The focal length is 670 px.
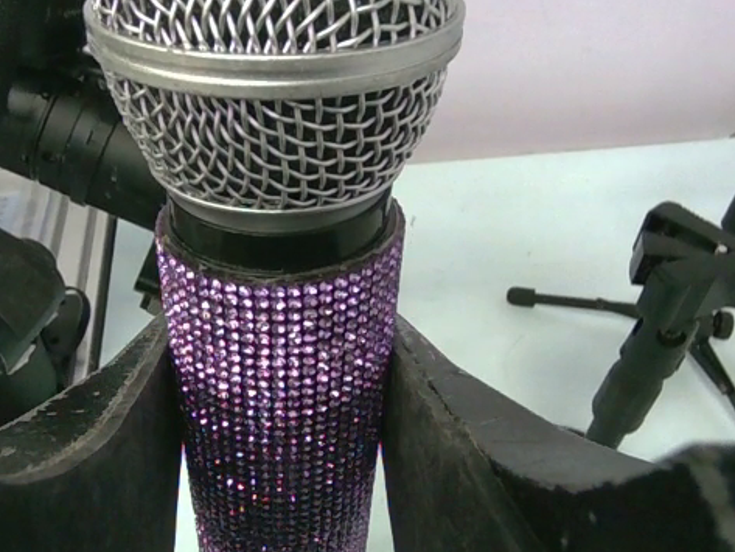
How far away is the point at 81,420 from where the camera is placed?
82 millimetres

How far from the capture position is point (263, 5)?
0.231 feet

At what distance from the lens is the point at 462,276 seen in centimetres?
58.2

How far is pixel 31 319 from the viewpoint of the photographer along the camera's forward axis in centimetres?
37.1

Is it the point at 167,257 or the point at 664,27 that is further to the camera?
the point at 664,27

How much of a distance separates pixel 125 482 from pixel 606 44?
0.732m

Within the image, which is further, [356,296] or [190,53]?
[356,296]

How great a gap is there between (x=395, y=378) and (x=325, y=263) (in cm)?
3.1

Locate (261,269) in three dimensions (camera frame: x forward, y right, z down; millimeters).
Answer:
(94, -15, -1)

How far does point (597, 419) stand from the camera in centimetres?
35.9

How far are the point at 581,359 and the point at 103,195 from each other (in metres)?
0.387

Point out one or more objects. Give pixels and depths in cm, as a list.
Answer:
- purple microphone (274,44): 7.1 cm

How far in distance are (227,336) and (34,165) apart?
202mm

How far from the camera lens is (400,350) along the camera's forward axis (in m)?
0.120

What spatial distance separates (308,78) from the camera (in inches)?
2.88

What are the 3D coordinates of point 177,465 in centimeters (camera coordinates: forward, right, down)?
(12.3, -3.6, 3.6)

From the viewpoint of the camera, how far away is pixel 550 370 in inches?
20.34

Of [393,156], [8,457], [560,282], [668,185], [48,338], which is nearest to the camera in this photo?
[8,457]
